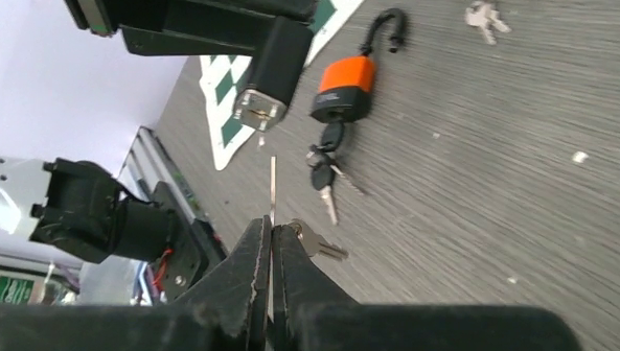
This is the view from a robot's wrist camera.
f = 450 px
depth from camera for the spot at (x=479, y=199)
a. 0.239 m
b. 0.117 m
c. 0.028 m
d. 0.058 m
a. 0.239 m
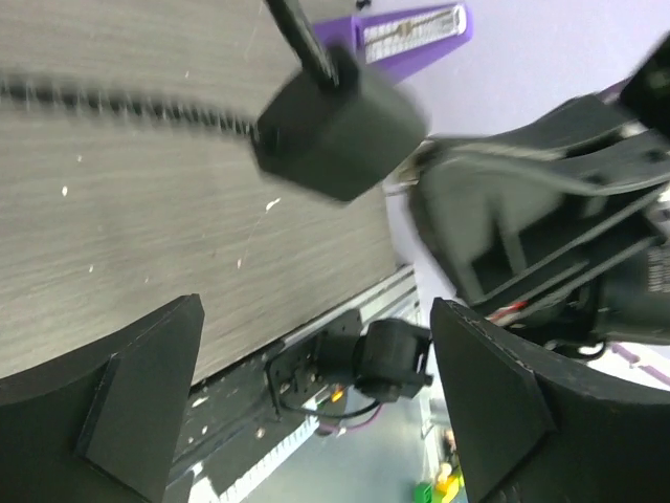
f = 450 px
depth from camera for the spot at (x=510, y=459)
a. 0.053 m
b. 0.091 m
b. 0.091 m
